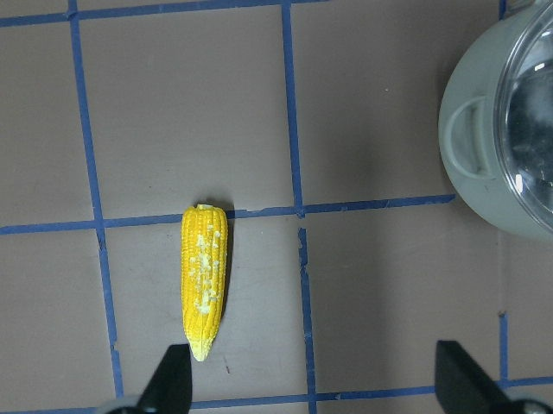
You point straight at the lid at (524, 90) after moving 24.1cm to the right and 15.0cm up.
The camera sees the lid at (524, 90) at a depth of 41.5cm.
